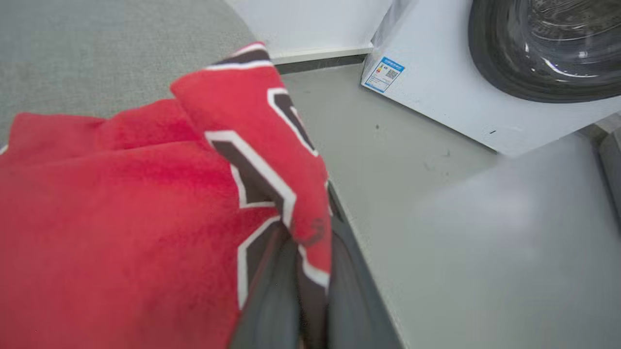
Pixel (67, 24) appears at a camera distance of 6.8 inches.
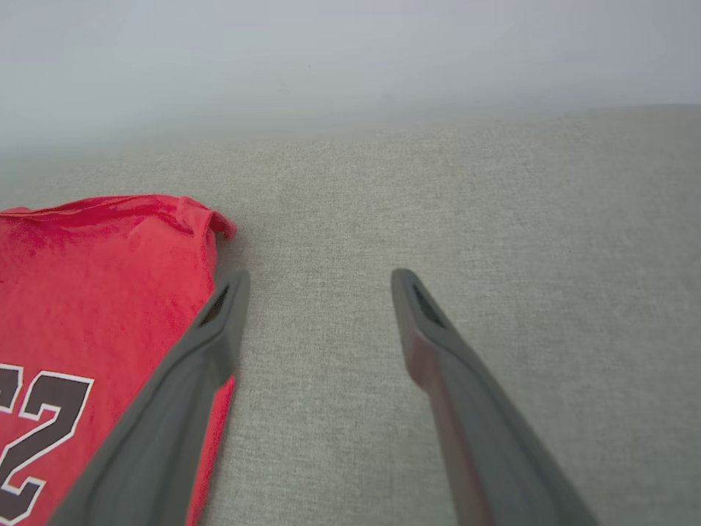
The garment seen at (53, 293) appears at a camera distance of 9.4 inches.
